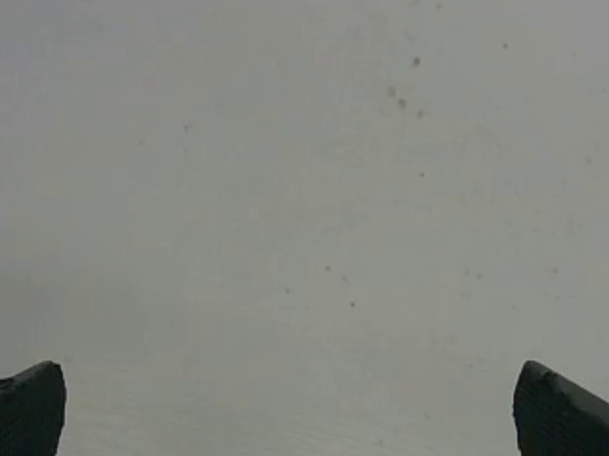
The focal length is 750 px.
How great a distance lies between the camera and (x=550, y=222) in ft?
1.584

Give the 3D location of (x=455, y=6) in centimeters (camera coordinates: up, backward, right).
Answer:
(15.9, -55.0, 10.9)

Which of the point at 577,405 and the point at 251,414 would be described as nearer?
the point at 577,405

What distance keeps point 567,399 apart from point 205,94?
398 mm

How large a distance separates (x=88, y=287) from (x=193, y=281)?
0.190 feet

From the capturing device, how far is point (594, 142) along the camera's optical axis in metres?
0.517

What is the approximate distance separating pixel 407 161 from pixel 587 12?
8.14 inches

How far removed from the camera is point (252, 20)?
1.690ft

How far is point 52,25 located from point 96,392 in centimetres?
24.1

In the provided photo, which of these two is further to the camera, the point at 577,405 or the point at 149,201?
the point at 149,201

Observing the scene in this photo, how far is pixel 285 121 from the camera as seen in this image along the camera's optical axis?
1.585 ft

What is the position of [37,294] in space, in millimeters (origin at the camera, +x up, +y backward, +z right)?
(-37, -409, -146)

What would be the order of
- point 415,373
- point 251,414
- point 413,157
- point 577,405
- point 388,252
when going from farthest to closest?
point 413,157
point 388,252
point 415,373
point 251,414
point 577,405

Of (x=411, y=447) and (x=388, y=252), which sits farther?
(x=388, y=252)

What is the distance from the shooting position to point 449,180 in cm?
48.4

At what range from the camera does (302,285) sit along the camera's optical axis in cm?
43.6

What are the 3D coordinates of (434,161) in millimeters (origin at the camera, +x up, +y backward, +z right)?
(43, -489, 85)

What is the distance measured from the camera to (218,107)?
480 mm

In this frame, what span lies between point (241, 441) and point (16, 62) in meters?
0.272

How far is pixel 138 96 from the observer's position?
1.557 ft

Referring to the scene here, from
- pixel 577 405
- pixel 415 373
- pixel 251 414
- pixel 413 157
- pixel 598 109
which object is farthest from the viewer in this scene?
pixel 598 109

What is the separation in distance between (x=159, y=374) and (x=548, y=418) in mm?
306

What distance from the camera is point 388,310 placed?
1.434ft
